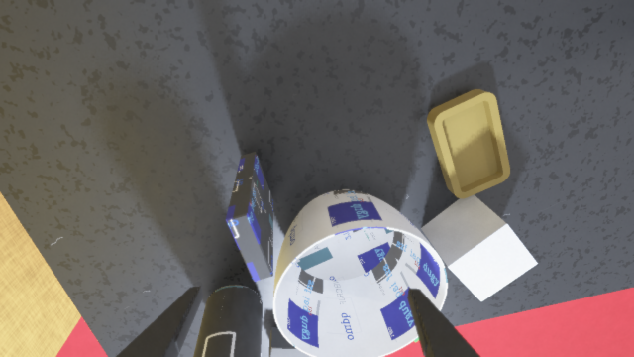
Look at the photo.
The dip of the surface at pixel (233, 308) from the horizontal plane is 90°.
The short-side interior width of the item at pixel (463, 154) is 3.8cm.
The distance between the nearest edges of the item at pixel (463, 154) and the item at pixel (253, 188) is 13.8cm.
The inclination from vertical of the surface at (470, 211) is 0°.
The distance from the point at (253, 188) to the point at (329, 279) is 14.8cm.
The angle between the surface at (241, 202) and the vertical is 0°.
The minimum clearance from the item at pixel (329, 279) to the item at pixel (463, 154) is 5.0cm.
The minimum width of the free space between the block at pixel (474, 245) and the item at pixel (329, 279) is 1.5cm.
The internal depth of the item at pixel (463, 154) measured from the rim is 0.8cm.
